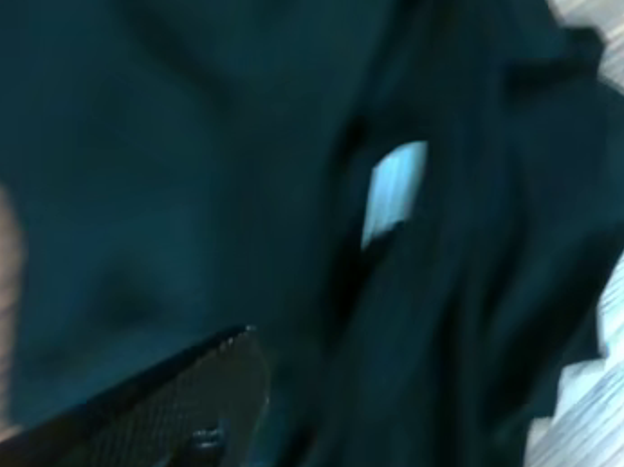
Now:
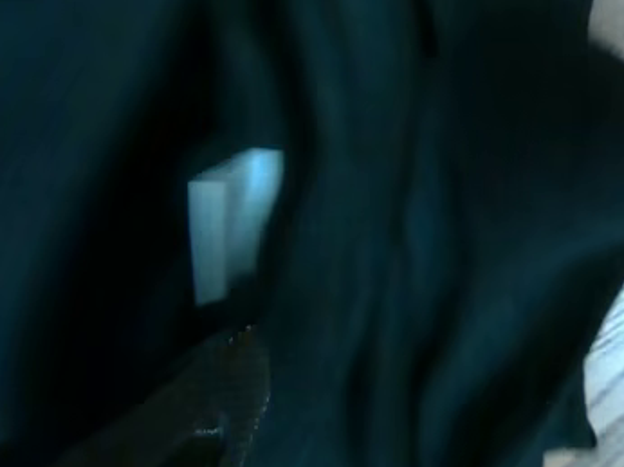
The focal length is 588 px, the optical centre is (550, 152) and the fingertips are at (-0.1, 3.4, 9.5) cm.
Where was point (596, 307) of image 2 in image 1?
[605, 268]
